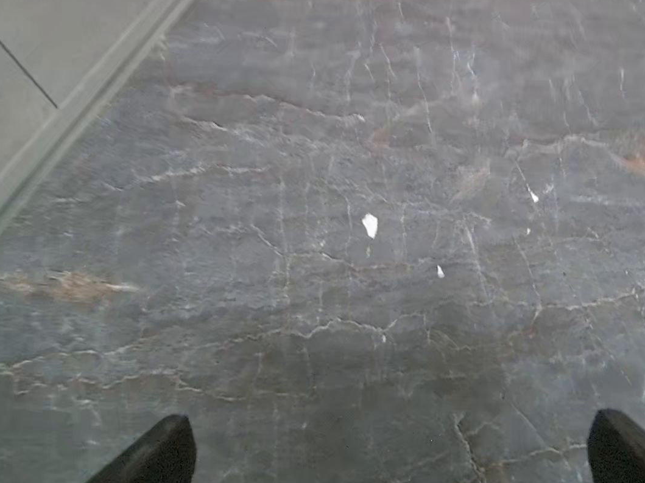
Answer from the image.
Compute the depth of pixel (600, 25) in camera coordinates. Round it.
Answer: 20 cm.
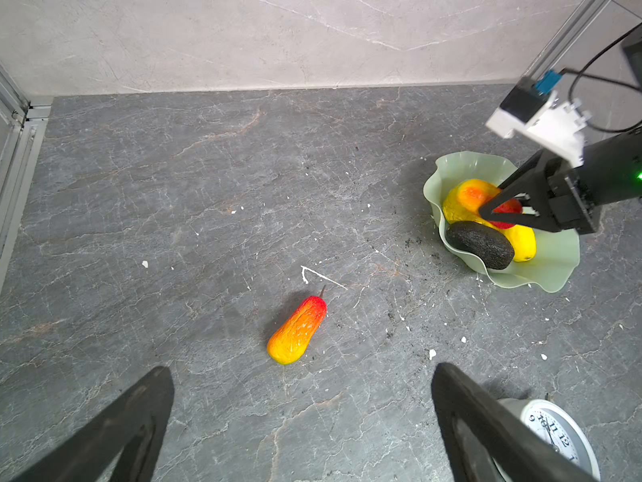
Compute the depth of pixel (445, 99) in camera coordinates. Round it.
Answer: 65 cm.
